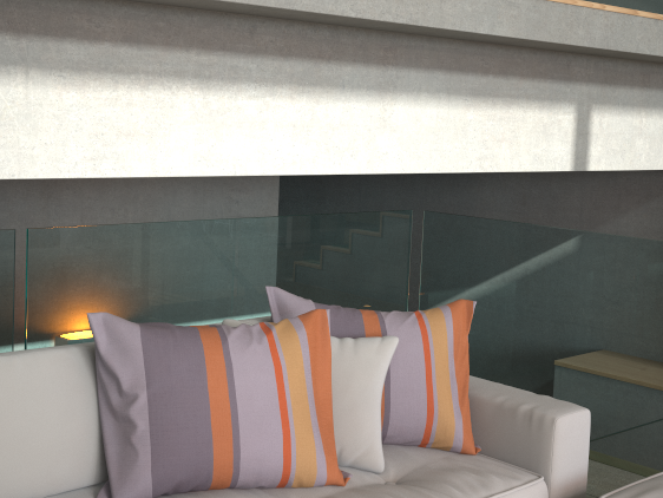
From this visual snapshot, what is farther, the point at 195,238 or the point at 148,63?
the point at 195,238

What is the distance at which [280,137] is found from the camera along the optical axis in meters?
3.84

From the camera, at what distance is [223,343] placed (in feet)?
9.38

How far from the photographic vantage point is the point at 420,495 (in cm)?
291

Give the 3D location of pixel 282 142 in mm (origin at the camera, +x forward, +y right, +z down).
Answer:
(3854, -183, -397)

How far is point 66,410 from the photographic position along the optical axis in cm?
281

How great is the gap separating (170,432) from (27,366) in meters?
0.43

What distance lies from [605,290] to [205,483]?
231 cm

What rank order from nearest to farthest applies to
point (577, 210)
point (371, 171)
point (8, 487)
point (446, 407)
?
point (8, 487)
point (446, 407)
point (371, 171)
point (577, 210)

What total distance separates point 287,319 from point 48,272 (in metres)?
1.20

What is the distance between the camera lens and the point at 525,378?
15.8 ft

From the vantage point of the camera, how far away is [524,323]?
480cm

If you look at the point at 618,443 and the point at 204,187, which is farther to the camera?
the point at 204,187

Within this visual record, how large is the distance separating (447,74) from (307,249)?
3.26 feet

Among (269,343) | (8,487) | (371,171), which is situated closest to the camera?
(8,487)

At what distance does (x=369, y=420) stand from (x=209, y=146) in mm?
1136

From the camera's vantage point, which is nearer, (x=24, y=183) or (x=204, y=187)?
(x=24, y=183)

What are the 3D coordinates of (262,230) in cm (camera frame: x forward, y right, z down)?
(451, -30, -8)

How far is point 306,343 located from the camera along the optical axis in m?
2.98

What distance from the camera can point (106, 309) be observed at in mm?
4002

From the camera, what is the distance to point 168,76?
11.3ft

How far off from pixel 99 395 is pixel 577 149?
3.13m

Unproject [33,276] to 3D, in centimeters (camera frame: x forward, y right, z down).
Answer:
(376, -109, 10)
